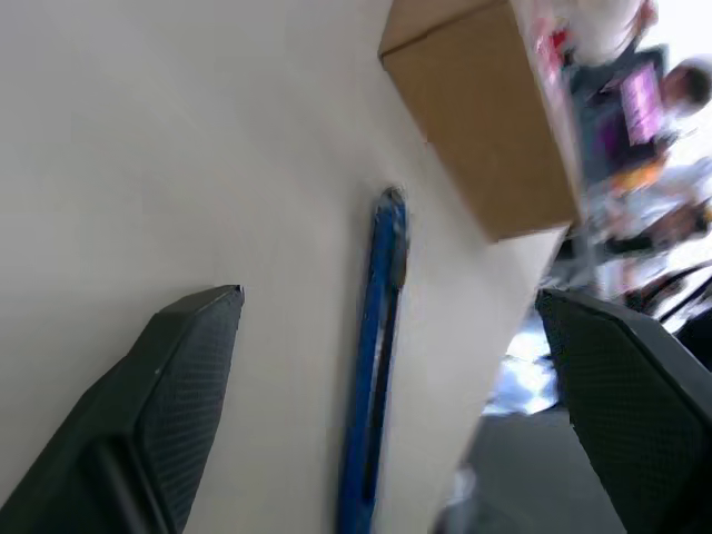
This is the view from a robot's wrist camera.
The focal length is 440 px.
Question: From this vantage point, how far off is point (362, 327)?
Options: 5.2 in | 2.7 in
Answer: 5.2 in

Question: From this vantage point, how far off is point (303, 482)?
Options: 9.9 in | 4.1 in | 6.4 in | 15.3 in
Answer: 4.1 in

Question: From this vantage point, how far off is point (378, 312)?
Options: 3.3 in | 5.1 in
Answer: 5.1 in

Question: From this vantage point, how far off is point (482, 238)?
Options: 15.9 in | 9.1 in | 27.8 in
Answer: 9.1 in

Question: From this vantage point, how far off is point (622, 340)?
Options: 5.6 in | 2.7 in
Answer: 2.7 in

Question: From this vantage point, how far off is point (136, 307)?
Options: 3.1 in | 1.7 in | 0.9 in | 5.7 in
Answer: 3.1 in

